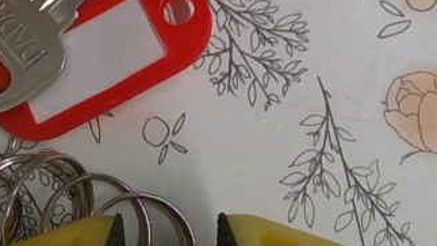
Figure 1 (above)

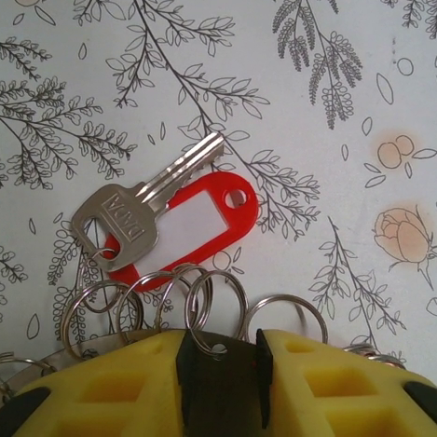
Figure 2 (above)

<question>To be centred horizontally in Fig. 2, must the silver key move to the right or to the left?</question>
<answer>right</answer>
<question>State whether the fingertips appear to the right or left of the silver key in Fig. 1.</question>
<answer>right</answer>
